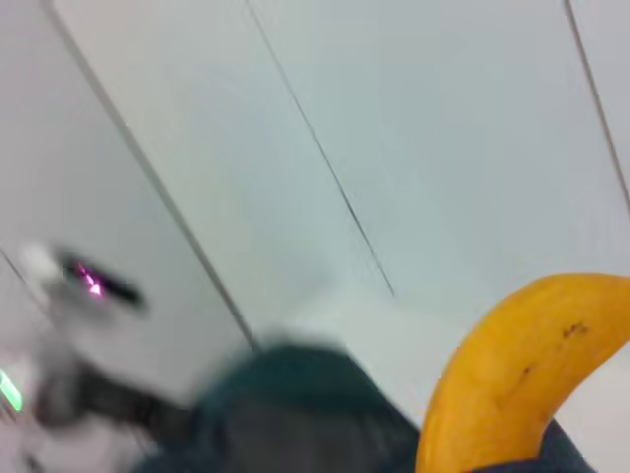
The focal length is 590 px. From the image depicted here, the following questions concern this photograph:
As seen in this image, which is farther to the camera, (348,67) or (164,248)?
(164,248)

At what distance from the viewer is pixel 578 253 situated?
498mm

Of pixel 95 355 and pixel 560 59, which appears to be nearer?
pixel 560 59

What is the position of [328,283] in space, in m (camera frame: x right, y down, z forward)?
(0.010, 0.069, 0.911)

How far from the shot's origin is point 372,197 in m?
0.68

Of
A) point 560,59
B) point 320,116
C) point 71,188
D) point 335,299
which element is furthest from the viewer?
point 71,188

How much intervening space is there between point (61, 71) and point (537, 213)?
1.12 m

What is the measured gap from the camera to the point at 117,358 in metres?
1.45

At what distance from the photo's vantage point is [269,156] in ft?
2.67

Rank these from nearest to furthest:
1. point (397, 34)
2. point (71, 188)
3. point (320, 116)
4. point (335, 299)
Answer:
point (397, 34) → point (320, 116) → point (335, 299) → point (71, 188)

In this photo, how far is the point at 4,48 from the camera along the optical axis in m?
1.23

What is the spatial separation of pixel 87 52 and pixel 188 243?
0.49m

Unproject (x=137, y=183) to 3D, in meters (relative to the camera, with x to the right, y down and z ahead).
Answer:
(-0.428, -0.127, 1.388)

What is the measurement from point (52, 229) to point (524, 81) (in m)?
1.18

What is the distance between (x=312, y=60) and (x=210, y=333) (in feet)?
3.46

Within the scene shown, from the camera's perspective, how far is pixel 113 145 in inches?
53.21

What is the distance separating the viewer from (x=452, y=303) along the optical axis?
2.231 feet

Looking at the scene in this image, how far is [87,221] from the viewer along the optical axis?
136.1cm

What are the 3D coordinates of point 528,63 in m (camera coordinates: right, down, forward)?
(0.144, -0.122, 0.420)

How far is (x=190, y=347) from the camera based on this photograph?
151.4cm

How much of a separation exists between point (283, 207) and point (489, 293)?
360mm

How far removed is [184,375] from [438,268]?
40.74 inches

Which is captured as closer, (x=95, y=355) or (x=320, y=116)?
(x=320, y=116)
